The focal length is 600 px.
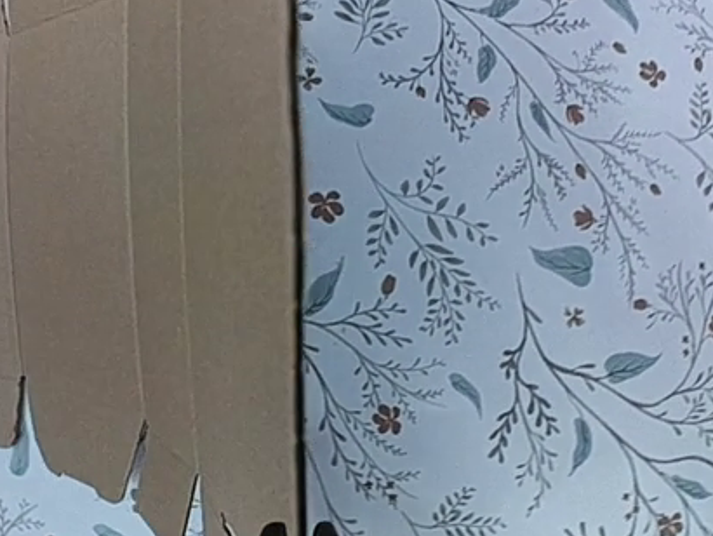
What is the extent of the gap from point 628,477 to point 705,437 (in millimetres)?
49

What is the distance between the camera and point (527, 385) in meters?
0.27

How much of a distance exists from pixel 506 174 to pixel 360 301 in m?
0.10

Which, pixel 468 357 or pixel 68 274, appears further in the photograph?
pixel 468 357

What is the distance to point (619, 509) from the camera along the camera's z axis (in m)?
0.26

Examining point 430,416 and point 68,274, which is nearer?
point 68,274

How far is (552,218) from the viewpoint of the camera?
284mm

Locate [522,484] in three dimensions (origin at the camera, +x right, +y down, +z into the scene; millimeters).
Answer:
(81, 103, 265)

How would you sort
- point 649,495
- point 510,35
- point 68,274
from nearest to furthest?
point 68,274, point 649,495, point 510,35

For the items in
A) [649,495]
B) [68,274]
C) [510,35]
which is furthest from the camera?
[510,35]

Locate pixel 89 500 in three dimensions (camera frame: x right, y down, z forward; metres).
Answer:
(-0.130, 0.118, 0.260)

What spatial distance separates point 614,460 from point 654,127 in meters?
0.17

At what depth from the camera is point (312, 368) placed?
0.894 feet

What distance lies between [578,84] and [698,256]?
112 mm

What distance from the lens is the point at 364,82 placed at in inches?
11.57

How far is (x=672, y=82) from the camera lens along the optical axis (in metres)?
0.30

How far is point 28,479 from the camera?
0.855ft

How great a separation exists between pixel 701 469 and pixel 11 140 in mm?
385

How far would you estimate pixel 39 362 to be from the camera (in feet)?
0.83

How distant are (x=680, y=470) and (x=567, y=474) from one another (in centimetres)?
6.6

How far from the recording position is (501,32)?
11.78 inches

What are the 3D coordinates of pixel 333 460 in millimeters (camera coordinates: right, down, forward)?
(-10, 89, 266)

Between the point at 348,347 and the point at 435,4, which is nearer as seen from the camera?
the point at 348,347
